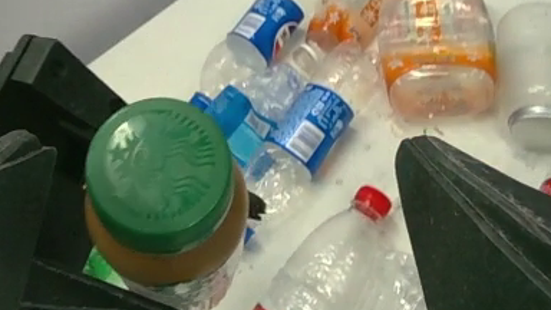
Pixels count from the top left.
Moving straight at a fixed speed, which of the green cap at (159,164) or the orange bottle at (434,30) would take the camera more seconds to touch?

the orange bottle

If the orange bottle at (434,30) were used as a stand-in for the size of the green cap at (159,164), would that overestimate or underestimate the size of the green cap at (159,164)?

overestimate

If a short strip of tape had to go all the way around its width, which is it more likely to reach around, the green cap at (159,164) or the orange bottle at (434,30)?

the green cap

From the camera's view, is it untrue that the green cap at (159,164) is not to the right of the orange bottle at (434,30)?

no

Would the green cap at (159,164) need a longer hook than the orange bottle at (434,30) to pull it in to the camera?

no

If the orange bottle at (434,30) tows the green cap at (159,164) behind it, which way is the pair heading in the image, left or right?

right

